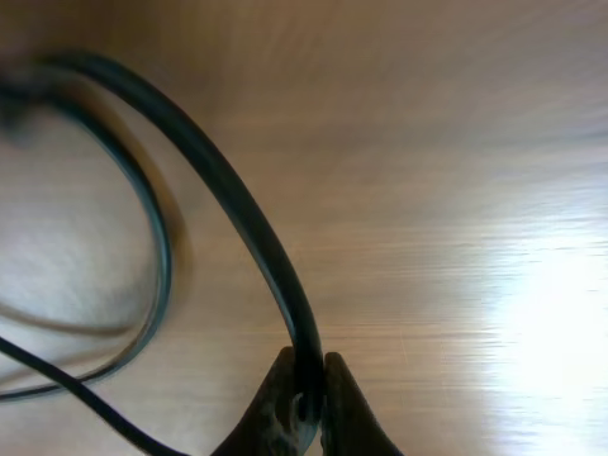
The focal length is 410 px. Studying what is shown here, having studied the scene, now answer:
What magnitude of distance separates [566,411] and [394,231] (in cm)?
12.9

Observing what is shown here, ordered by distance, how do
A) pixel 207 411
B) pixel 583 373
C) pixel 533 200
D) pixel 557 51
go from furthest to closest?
pixel 207 411 > pixel 583 373 > pixel 533 200 > pixel 557 51

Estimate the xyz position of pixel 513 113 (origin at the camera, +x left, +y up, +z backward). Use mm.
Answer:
(-70, 38, -134)

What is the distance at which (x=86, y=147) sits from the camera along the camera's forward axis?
0.158m

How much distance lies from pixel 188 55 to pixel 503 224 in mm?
128

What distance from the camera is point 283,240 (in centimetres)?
16.6

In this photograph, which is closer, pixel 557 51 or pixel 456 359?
pixel 557 51

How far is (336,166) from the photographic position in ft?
0.492

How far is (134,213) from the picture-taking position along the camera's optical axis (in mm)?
169

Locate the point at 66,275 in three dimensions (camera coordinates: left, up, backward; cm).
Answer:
(10.7, -2.1, -18.7)

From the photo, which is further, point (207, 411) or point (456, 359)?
point (207, 411)

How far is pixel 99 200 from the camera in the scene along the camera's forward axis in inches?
6.61

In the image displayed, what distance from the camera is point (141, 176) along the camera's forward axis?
6.33 inches

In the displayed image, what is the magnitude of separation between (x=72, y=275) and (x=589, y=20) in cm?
21.8

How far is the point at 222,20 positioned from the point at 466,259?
0.406 ft

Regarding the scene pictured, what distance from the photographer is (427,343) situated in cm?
18.2

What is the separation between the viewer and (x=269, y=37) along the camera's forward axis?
0.133 meters

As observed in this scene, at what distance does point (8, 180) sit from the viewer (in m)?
0.169

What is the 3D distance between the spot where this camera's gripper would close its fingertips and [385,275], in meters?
0.081

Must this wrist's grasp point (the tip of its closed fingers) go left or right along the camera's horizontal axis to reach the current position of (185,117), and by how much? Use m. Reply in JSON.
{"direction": "left", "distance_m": 0.045}

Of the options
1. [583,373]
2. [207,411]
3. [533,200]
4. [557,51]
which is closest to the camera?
[557,51]

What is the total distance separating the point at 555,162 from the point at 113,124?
15.9cm

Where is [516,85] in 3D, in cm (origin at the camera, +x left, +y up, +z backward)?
(-6.9, 4.6, -13.1)

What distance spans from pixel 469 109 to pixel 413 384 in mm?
128

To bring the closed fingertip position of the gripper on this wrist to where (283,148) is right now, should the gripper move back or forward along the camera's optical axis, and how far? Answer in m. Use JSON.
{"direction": "forward", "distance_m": 0.055}

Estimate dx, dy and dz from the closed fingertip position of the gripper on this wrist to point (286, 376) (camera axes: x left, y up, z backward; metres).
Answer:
(0.006, 0.007, 0.018)

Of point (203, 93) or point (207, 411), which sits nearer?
point (203, 93)
